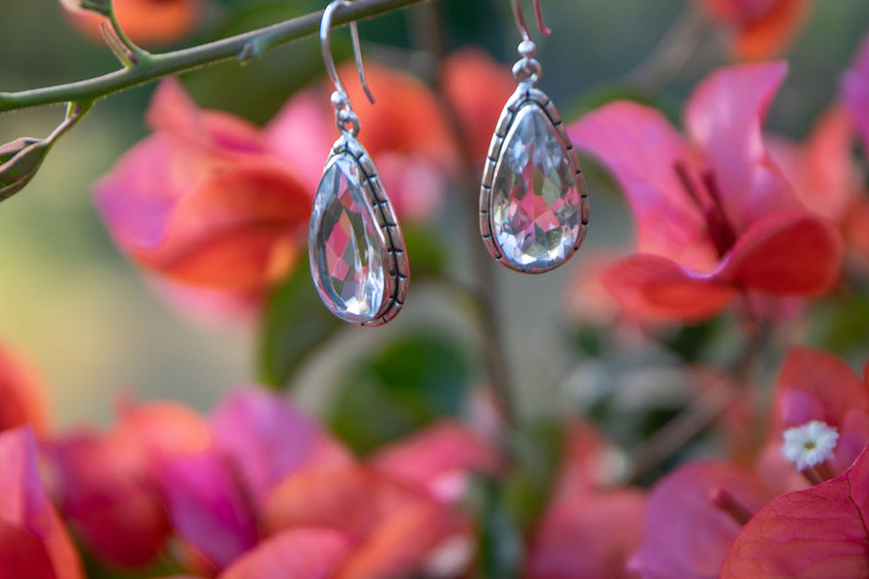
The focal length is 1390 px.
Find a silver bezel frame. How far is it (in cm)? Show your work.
Location: (384, 228)
Edges: (356, 139), (384, 324)
Size in the image = √((384 − 356)² + (324 − 139)²) = 187 px
Actual size ≈ 2.3 cm
Depth = focal length × actual size / size in the image = 1390 × 2.3 / 187 = 17.1 cm
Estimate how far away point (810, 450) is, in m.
0.18
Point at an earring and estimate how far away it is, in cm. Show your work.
Location: (353, 216)
Edges: (332, 2), (365, 324)
Size in the image = √((365 − 332)² + (324 − 2)²) = 324 px
Actual size ≈ 4.0 cm
Depth = focal length × actual size / size in the image = 1390 × 4.0 / 324 = 17.2 cm
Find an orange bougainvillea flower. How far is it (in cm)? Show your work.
Location: (206, 203)
Edges: (143, 140), (279, 279)
Size in the image = √((279 − 143)² + (279 − 140)²) = 194 px
Actual size ≈ 3.4 cm
Depth = focal length × actual size / size in the image = 1390 × 3.4 / 194 = 24.4 cm
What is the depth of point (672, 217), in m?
0.21
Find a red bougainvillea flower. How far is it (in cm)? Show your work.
Location: (707, 202)
Edges: (639, 105), (756, 291)
Size in the image = √((756 − 639)² + (291 − 105)²) = 220 px
Actual size ≈ 3.3 cm
Depth = focal length × actual size / size in the image = 1390 × 3.3 / 220 = 20.9 cm
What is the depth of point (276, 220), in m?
0.24
